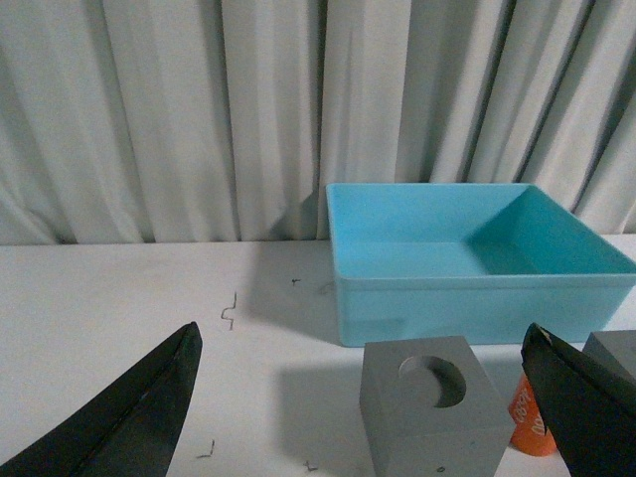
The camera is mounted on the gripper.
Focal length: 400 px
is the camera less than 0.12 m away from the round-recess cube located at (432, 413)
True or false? false
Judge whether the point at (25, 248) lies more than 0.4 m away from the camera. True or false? true
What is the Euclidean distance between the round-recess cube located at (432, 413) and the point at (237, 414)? roughly 0.186 m
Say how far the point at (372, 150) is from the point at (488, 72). roughly 0.184 m
